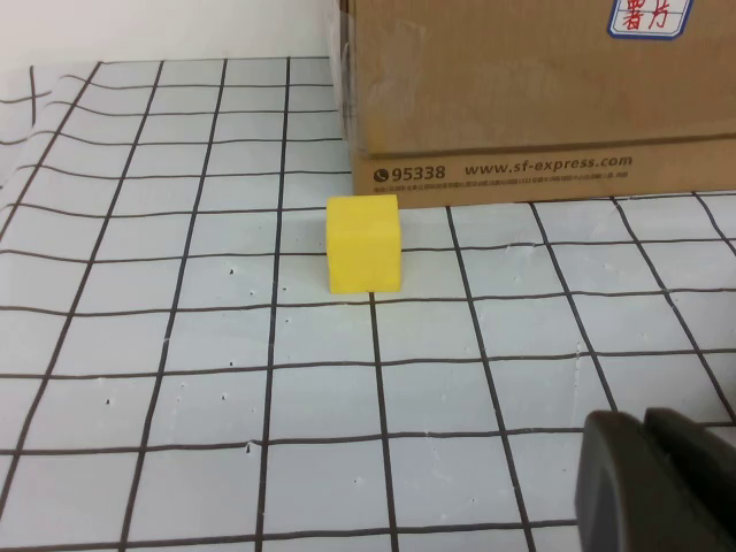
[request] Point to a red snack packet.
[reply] I can't tell, because I don't see any red snack packet.
[request] Distance of pixel 562,372 from the lens? Tell me briefly.
[reply] That's 32.8 cm.
